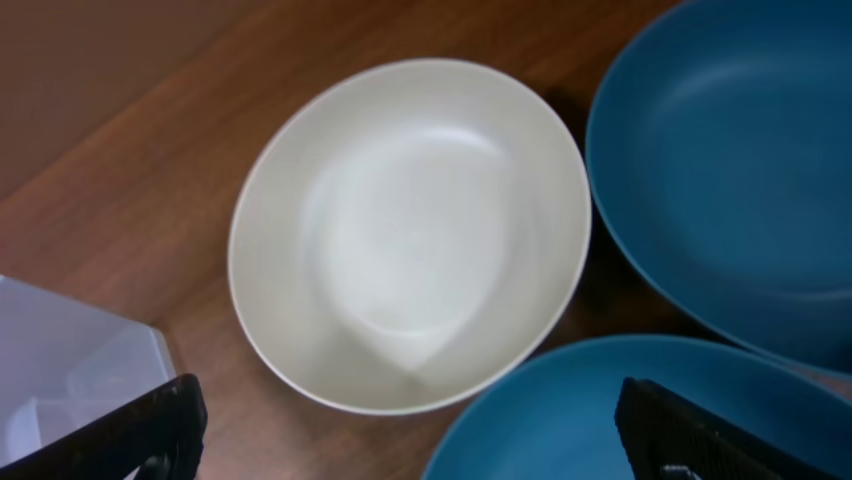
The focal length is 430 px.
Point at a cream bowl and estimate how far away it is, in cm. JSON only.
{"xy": [406, 227], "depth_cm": 28.0}
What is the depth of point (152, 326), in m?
0.309
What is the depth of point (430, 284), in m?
0.262
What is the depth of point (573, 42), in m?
0.299
